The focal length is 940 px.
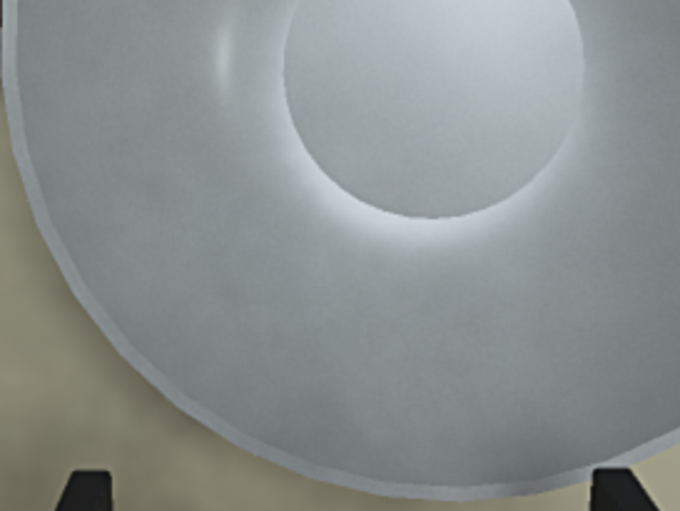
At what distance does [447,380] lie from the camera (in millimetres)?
218

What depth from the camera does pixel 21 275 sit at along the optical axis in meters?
0.241

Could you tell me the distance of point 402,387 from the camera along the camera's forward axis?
0.216m

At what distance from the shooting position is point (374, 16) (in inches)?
8.91

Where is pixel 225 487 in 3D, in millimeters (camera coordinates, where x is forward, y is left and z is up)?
(249, 30, -61)

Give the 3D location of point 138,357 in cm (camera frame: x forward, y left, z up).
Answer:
(18.9, 4.1, -2.1)

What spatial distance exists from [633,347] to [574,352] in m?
0.013

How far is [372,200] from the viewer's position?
9.17 inches

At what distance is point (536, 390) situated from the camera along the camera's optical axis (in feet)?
0.697

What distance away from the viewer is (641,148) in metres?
0.226

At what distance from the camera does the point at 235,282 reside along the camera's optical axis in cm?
21.8

